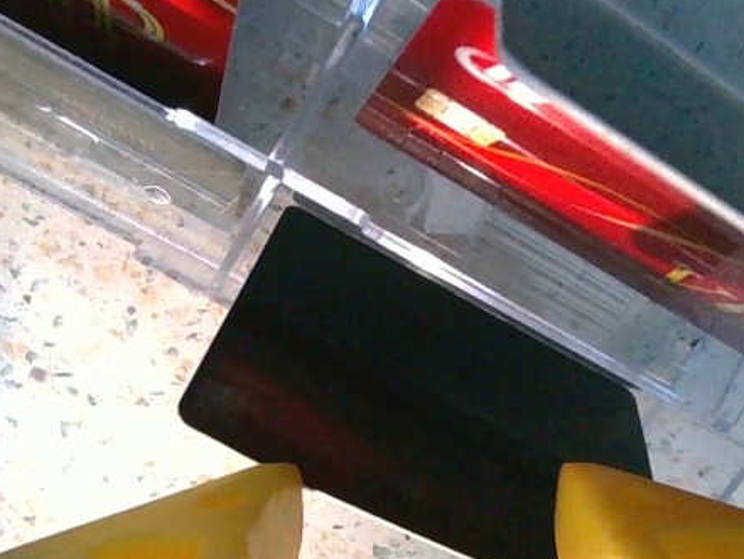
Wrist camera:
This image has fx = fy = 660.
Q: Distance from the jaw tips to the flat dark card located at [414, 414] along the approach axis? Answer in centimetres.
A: 1.7 centimetres
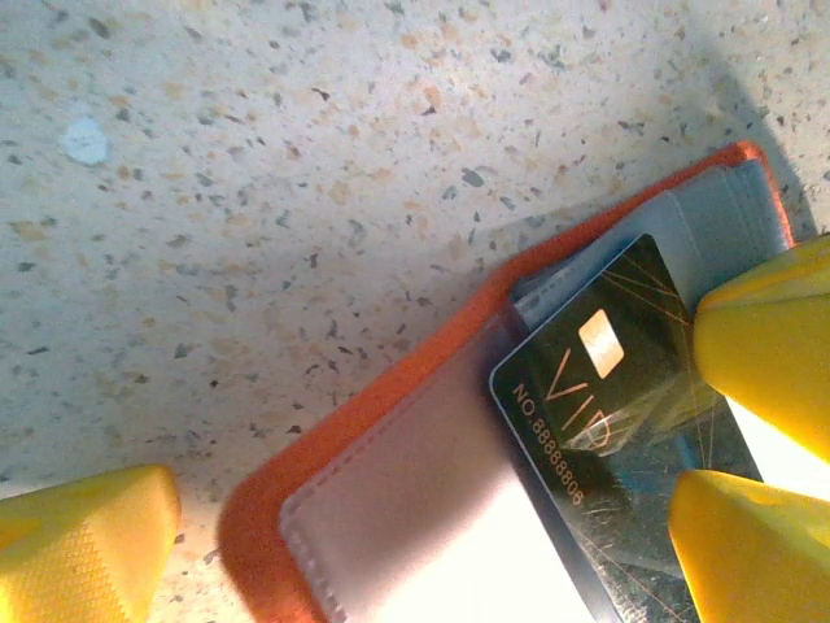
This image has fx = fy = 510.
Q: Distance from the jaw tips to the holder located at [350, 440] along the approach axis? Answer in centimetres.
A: 1.0 centimetres
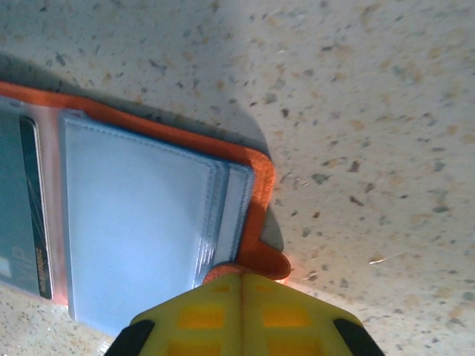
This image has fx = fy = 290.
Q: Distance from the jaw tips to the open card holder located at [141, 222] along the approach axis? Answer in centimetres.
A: 1.6 centimetres
